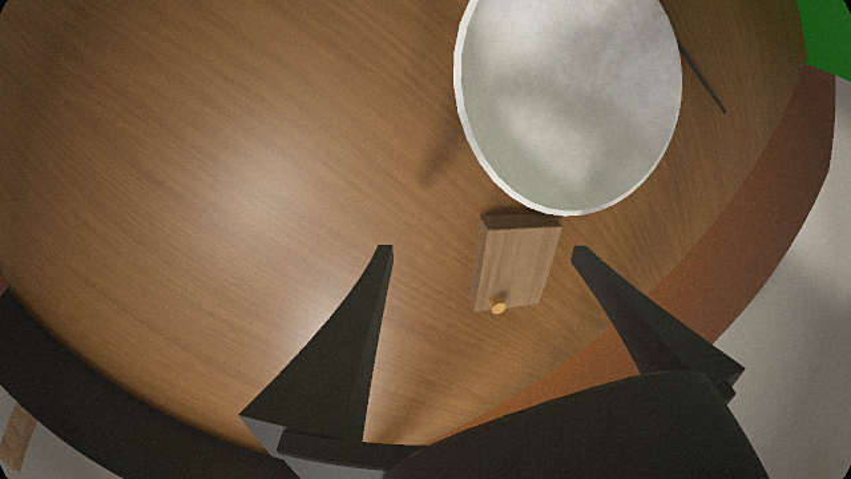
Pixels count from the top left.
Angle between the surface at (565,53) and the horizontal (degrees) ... 0
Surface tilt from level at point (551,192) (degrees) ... 63
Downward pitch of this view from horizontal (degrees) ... 56
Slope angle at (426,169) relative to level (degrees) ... 0
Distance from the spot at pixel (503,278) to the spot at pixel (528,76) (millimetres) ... 128
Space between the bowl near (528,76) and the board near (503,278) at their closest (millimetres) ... 28
